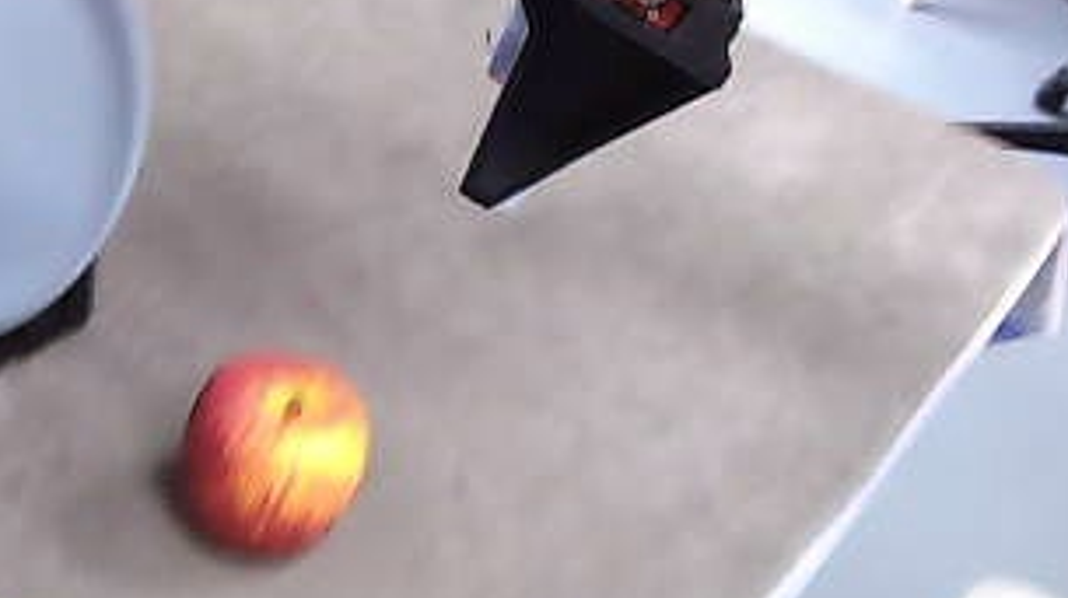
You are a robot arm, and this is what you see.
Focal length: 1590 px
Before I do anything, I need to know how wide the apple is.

about 6.9 cm

